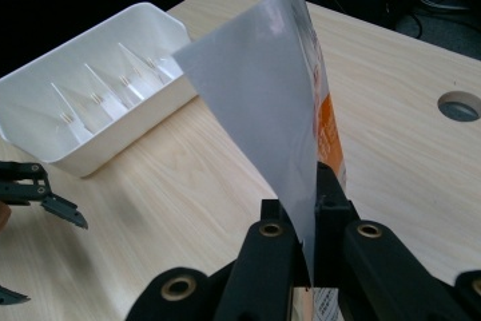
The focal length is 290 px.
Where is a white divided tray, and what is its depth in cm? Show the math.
Position in the image: (83, 99)
Endpoints: (69, 40), (127, 144)
Apparent size = √((127 − 69)² + (144 − 40)²) = 119 px
Real size ≈ 16.5 cm
Distance from the camera = focal length × real size ÷ apparent size = 290 × 16.5 ÷ 119 = 40.2 cm
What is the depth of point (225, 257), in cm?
28.3
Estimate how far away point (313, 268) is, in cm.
7.9
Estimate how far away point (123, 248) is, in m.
0.31
